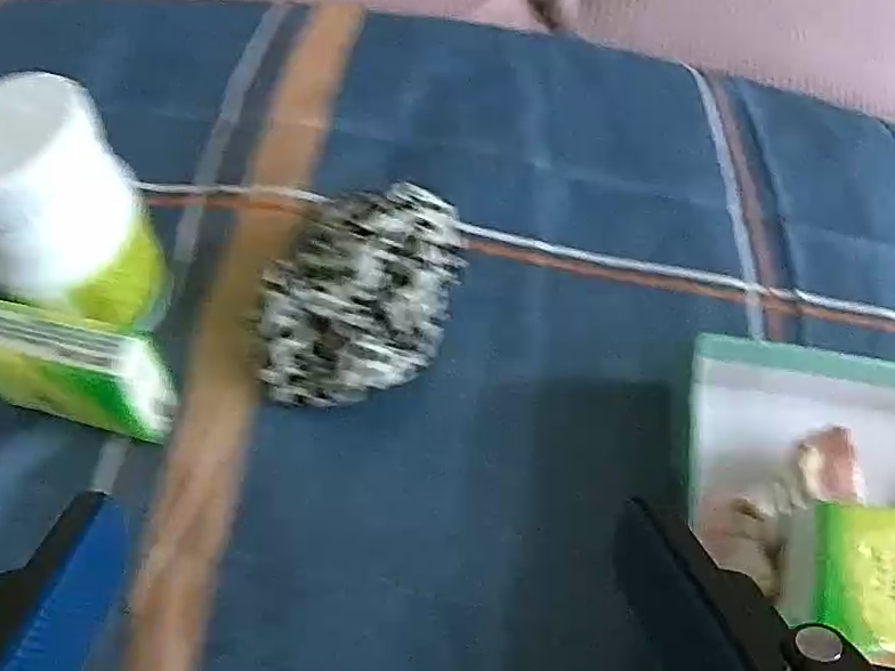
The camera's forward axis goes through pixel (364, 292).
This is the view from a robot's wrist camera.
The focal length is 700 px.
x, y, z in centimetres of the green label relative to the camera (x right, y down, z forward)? (-8.0, -1.1, 22.2)
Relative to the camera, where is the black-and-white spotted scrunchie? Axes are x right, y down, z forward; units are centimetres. (-0.2, -0.4, 22.0)
